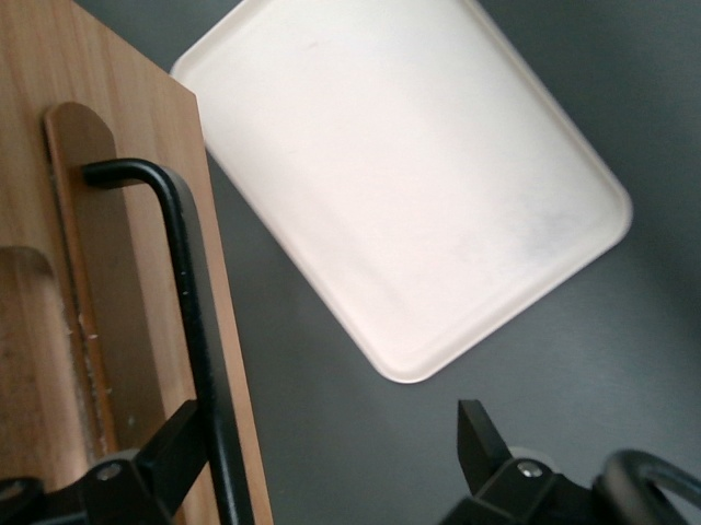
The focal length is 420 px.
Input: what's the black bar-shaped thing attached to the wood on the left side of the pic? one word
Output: handle
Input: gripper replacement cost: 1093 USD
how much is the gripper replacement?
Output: 1093 USD
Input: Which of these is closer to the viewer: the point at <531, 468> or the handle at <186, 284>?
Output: the point at <531, 468>
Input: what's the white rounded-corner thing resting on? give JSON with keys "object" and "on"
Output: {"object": "white tray", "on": "grey surface"}
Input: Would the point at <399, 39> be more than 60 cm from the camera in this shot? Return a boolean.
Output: false
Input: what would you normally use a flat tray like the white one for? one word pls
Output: carrying
